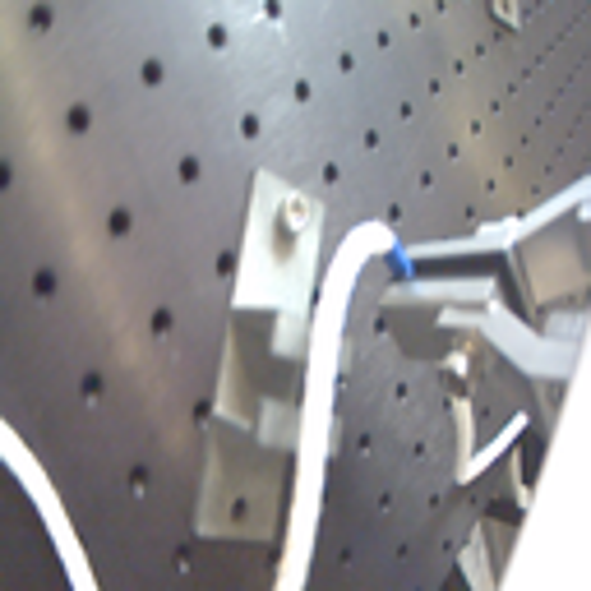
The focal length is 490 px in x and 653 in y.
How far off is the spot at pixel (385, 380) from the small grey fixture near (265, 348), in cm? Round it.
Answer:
Around 7 cm.
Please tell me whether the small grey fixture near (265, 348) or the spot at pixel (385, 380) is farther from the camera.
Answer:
The spot at pixel (385, 380) is more distant.
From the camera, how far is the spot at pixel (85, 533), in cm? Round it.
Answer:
The camera is 12 cm from the spot at pixel (85, 533).
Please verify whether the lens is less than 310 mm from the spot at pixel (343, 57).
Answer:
Yes
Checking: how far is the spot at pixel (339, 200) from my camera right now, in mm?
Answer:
It's 172 mm away.
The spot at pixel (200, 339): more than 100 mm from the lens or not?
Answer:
Yes
